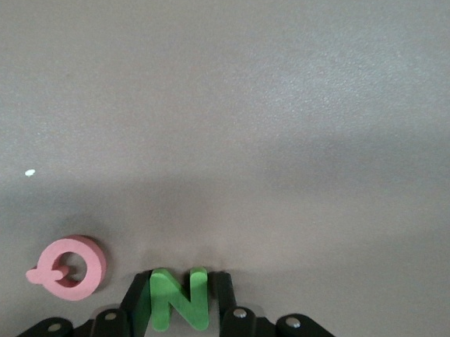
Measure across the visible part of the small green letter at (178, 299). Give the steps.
Physical size ≈ 2.8 cm
Edges: (151, 300), (207, 298)
Size in pixels = sqrt((207 - 151)^2 + (300 - 298)^2) = 56 px
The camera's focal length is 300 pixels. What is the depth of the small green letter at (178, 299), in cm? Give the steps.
Depth = focal length * physical size / size in pixels = 300 * 2.8 / 56 = 15.0 cm
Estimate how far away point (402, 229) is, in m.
0.16
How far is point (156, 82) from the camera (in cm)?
15.0
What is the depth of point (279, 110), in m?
0.15
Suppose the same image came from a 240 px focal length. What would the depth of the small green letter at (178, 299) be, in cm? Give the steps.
Depth = focal length * physical size / size in pixels = 240 * 2.8 / 56 = 12.0 cm
